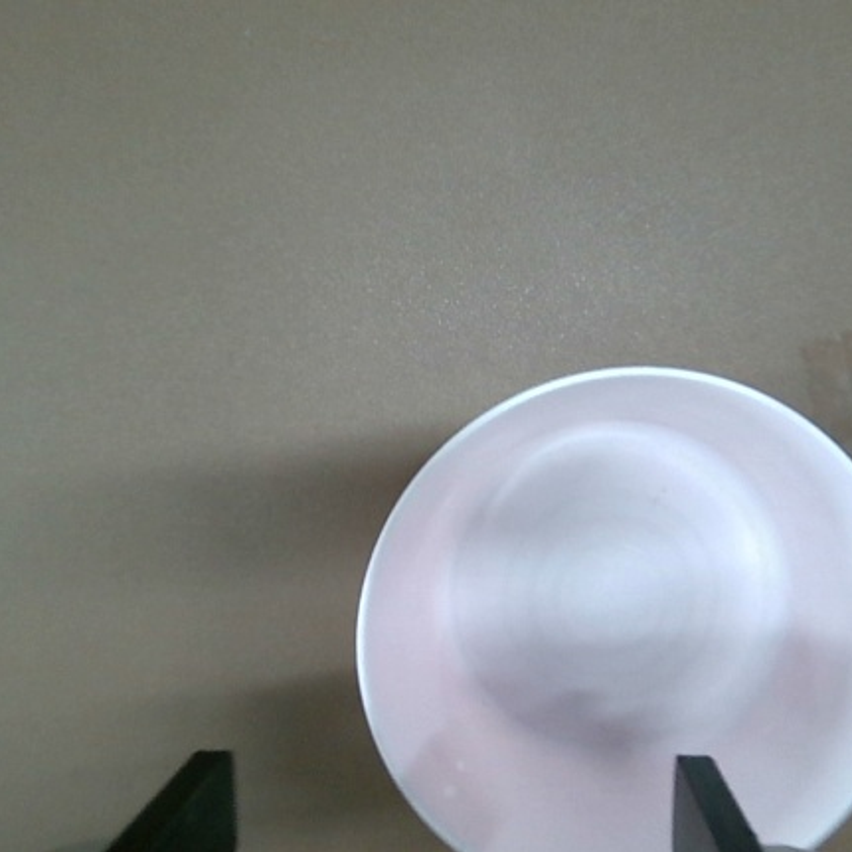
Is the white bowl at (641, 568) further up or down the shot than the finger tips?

Up.

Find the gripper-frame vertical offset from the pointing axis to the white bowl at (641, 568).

Up 36 millimeters.

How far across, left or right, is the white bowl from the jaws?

Right 47 millimeters.

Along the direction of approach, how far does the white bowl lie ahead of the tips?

45 millimeters.

